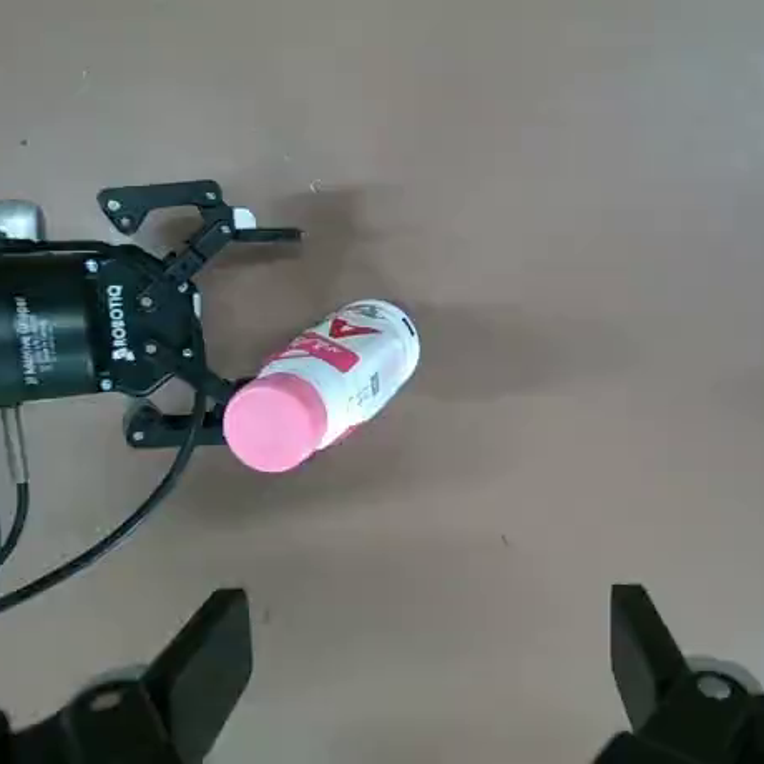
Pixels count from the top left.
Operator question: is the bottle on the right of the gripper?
no
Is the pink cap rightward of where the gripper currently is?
no
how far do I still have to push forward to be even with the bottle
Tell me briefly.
I'd say 14.1 cm.
